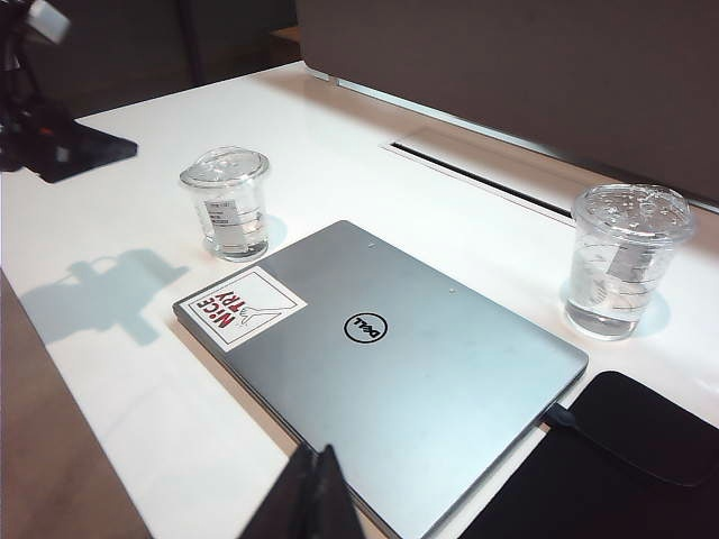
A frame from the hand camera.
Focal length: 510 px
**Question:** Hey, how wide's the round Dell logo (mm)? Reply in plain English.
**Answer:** The round Dell logo has a width of 39 mm.

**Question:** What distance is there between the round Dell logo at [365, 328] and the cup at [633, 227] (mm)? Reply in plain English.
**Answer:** The round Dell logo at [365, 328] and the cup at [633, 227] sit about 239 mm from each other.

